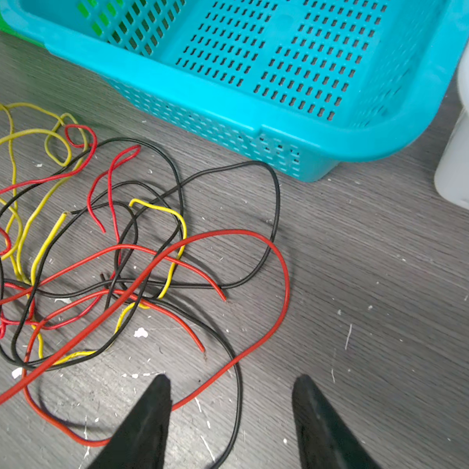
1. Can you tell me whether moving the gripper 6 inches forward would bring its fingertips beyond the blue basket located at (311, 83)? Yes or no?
No.
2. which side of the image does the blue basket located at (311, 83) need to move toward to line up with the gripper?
Left.
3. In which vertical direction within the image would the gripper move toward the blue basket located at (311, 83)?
Up.
